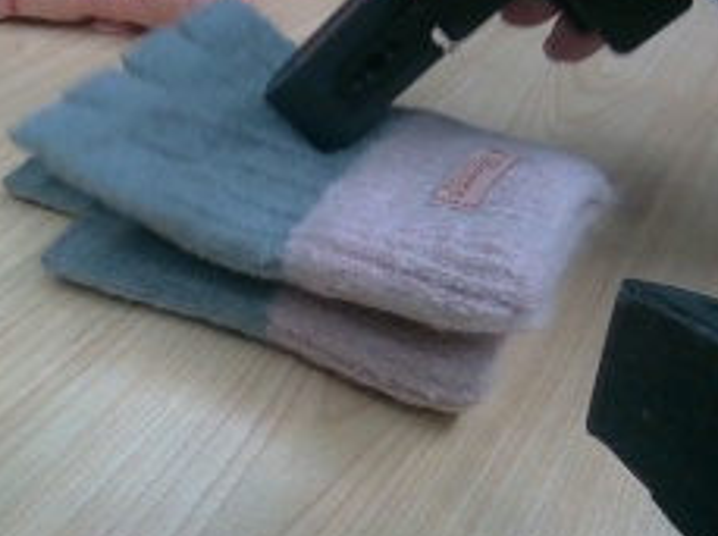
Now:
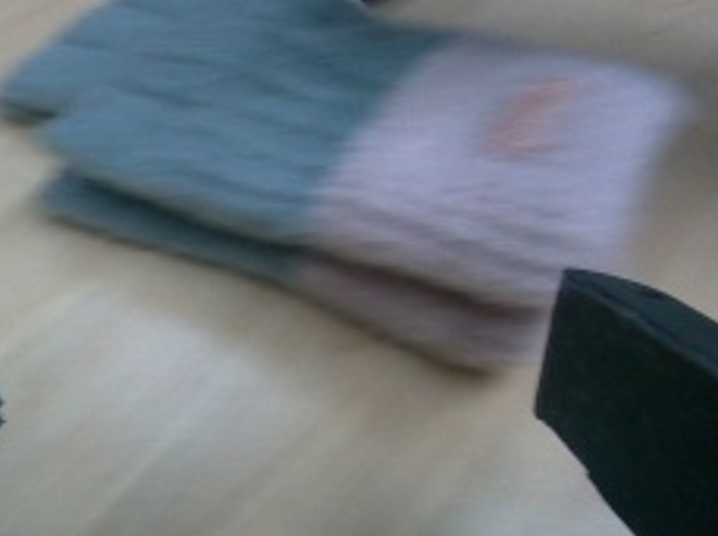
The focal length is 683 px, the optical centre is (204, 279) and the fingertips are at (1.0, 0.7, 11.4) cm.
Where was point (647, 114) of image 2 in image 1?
[573, 185]
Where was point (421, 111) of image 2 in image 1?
[383, 170]
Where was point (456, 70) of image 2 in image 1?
[412, 141]
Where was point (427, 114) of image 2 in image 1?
[389, 173]
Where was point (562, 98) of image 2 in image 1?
[500, 166]
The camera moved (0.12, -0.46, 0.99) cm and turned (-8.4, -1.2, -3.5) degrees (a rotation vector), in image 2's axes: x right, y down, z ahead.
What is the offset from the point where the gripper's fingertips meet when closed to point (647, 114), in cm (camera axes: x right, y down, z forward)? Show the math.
In image 1: (573, 185)
Lens distortion: small, but there's too little parallax to triangulate reliably
Depth ≈ 14.7 cm
Right of the camera = (x − centre x) × depth ÷ focal length = (647 − 204) × 14.7 ÷ 683 = 9.5 cm
Down from the camera = (y − centre y) × depth ÷ focal length = (114 − 279) × 14.7 ÷ 683 = -3.6 cm
Offset = (right, down, depth) − fingertips = (9.5, -3.6, 14.7) − (1.0, 0.7, 11.4) = (8.5, -4.3, 3.3) cm
Would the fingertips close on that exact spot? no
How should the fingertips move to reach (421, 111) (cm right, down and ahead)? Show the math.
In image 1: (383, 170)
Lens distortion: too large to triangulate
Depth ≈ 15.5 cm
Right of the camera = (x − centre x) × depth ÷ focal length = (421 − 204) × 15.5 ÷ 683 = 4.9 cm
Down from the camera = (y − centre y) × depth ÷ focal length = (111 − 279) × 15.5 ÷ 683 = -3.8 cm
Offset = (right, down, depth) − fingertips = (4.9, -3.8, 15.5) − (1.0, 0.7, 11.4) = (3.9, -4.5, 4.1) cm
Would the fingertips close on that exact spot? no
